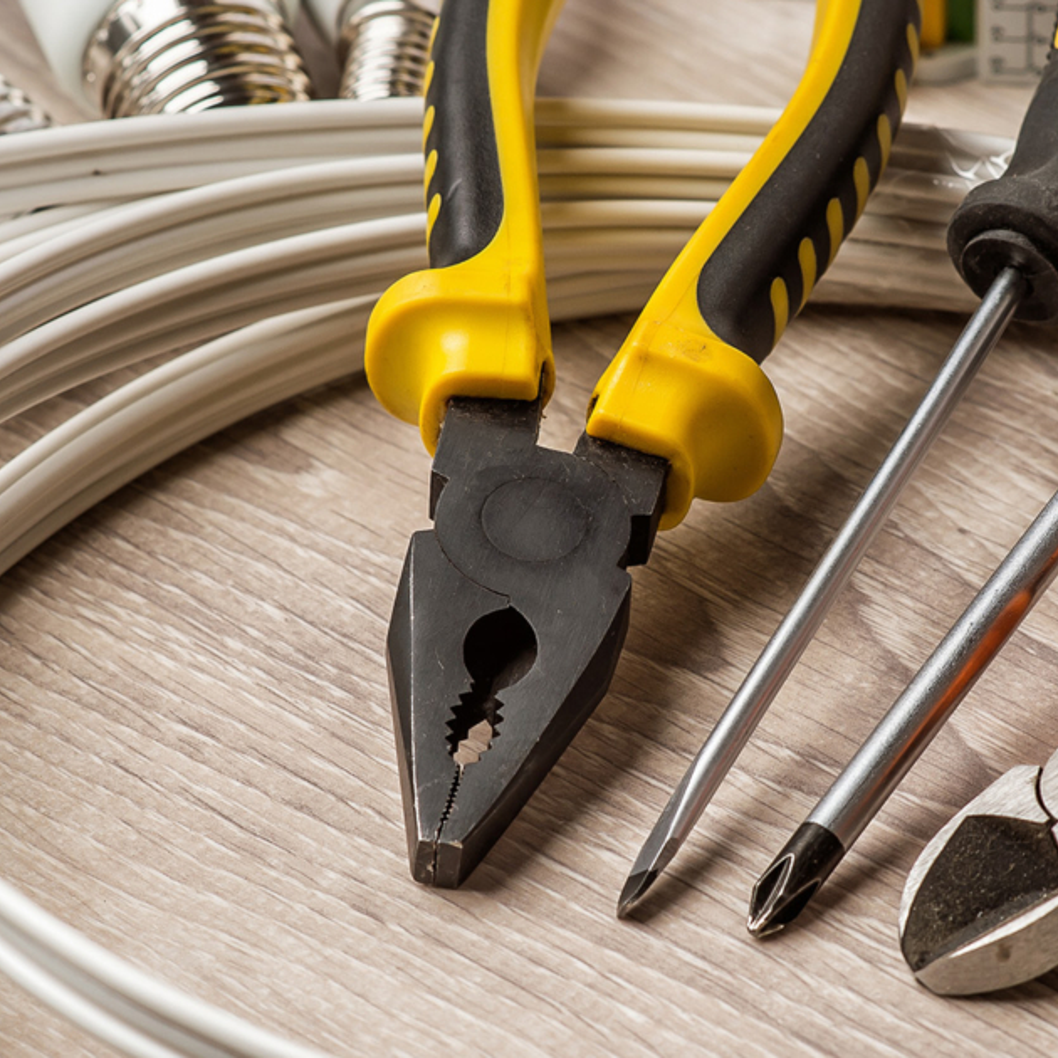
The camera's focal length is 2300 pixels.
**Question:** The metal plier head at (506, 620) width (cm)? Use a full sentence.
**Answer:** The width across the metal plier head at (506, 620) works out to 2.3 centimetres.

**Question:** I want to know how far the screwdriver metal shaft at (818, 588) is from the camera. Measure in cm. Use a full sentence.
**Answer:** In this image, the depth of the screwdriver metal shaft at (818, 588) is roughly 24.6 centimetres.

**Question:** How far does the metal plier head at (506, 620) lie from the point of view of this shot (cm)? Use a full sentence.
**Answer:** From the look of it, the metal plier head at (506, 620) is 23.9 centimetres from the camera.

